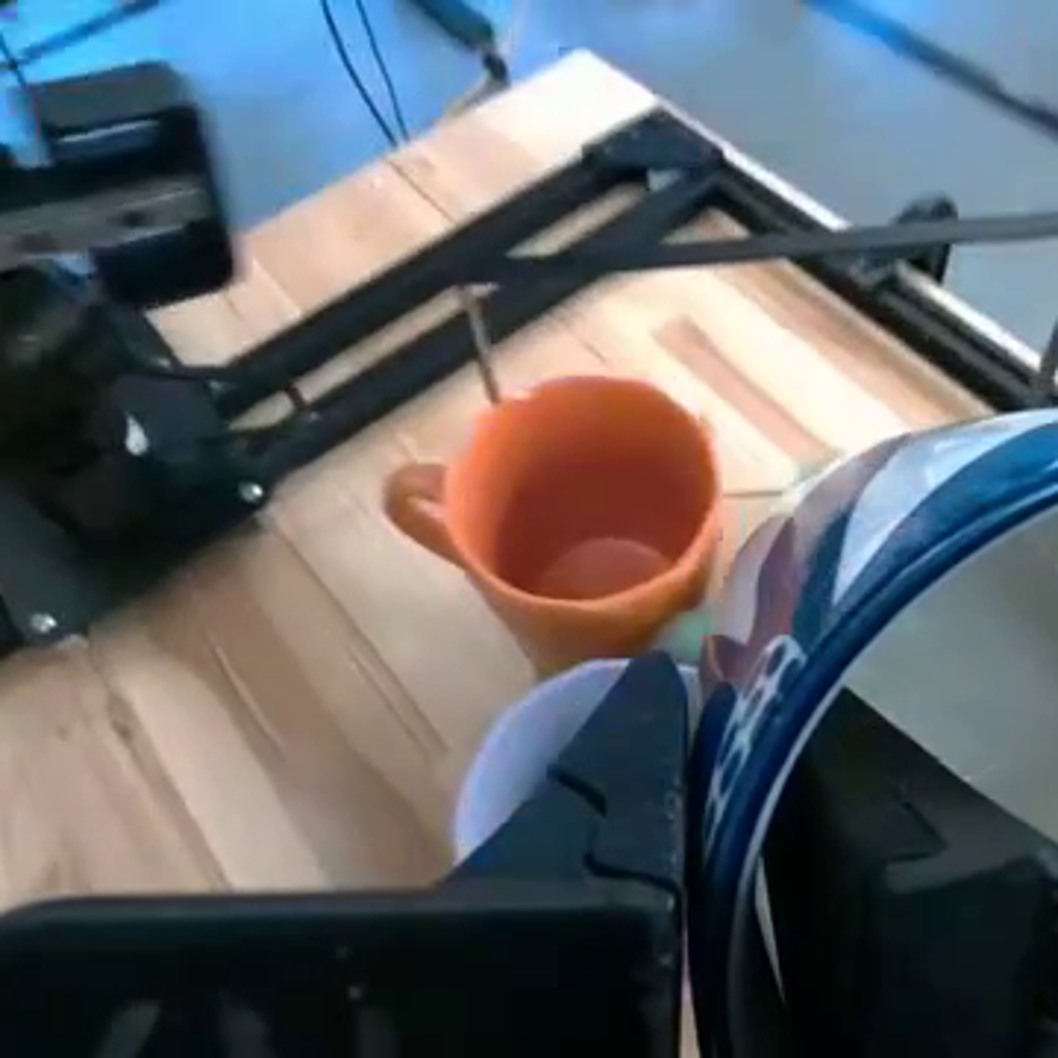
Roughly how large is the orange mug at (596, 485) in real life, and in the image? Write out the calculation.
Physical size: about 8.8 cm
Opposite edges: (485, 597), (676, 406)
Apparent size = sqrt((676 - 485)^2 + (597 - 406)^2) = 270 px
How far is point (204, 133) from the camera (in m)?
0.203
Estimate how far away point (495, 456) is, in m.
0.317
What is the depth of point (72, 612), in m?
0.425
